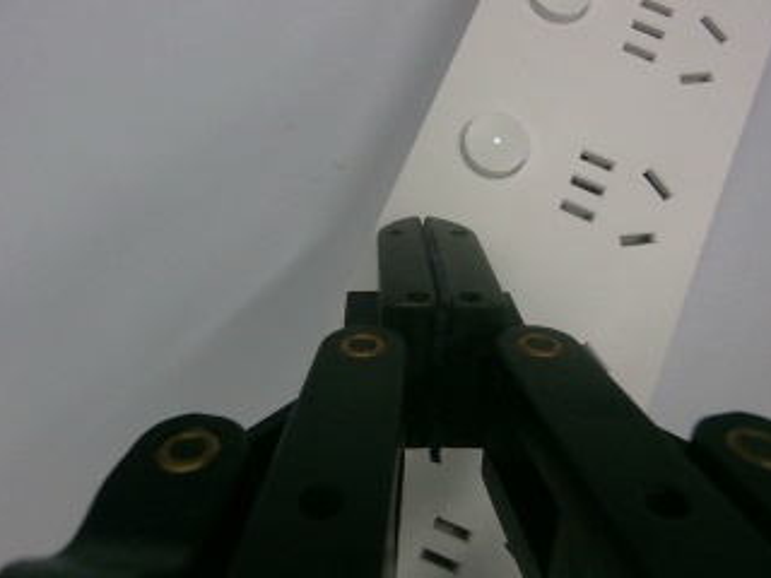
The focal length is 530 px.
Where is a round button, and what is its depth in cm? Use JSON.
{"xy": [497, 143], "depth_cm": 11.8}
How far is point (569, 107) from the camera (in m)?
0.121
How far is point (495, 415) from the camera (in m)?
0.077
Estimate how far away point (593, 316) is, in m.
0.114
